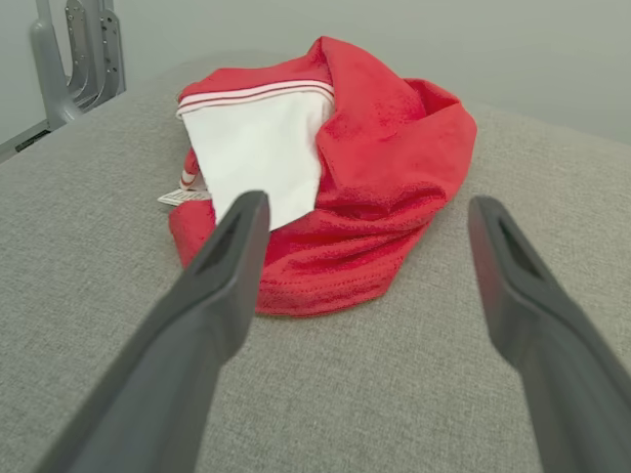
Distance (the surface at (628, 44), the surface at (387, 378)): 23.4 inches.
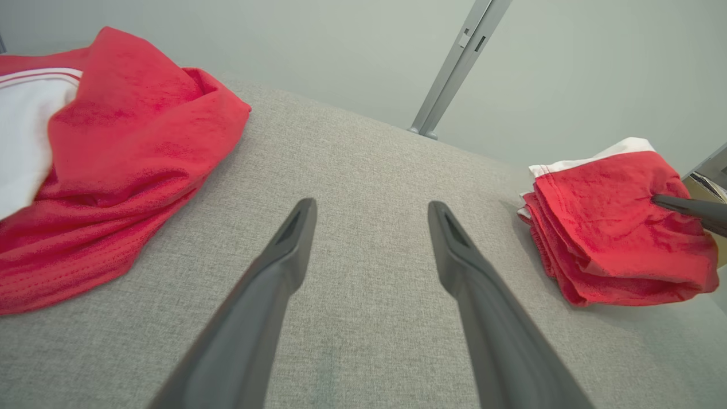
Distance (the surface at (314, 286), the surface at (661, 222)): 12.2 inches.
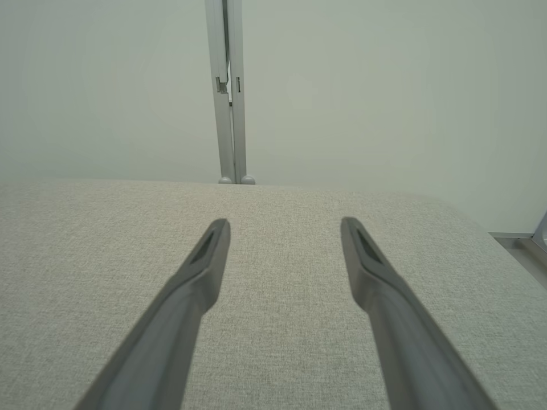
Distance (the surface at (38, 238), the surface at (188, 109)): 17.1 inches.
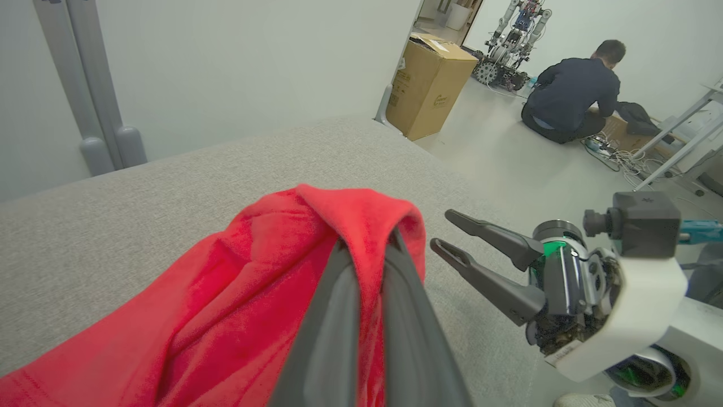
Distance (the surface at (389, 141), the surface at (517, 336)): 13.0 inches.
